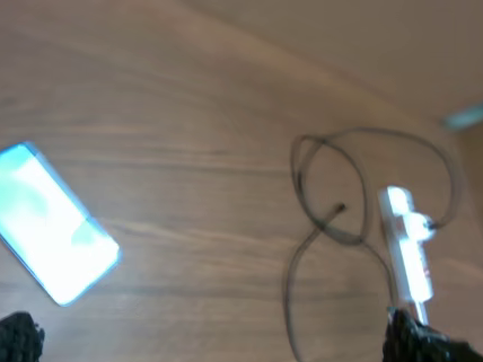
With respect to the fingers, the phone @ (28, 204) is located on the left.
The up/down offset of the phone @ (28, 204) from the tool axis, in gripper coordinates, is 8.8 cm down.
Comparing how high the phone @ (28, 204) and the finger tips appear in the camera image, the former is higher.
